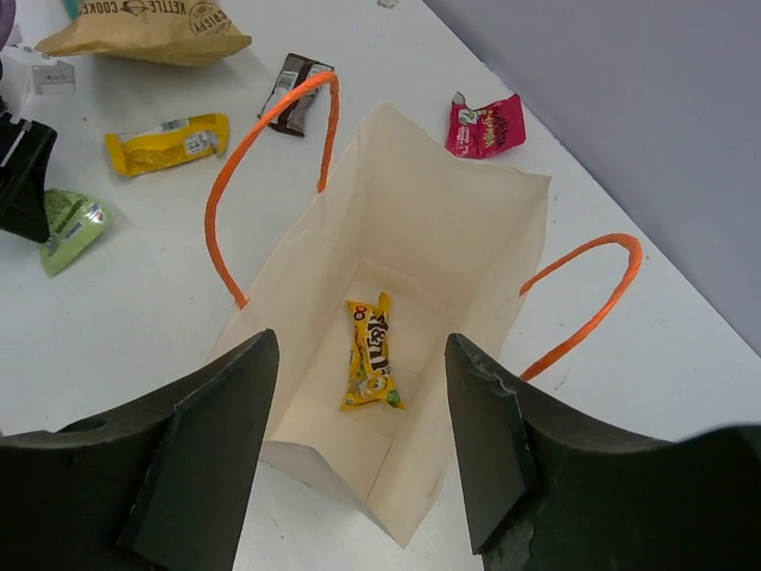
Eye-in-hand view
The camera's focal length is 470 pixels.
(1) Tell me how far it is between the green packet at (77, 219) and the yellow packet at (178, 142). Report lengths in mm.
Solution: Around 137 mm.
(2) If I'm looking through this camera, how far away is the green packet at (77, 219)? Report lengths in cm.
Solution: Around 47.4 cm.
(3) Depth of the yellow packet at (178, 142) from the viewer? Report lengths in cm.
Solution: Estimated at 52.7 cm.
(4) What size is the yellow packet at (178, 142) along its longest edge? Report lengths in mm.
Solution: Roughly 131 mm.
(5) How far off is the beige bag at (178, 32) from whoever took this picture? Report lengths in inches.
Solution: 19.6 in, roughly.
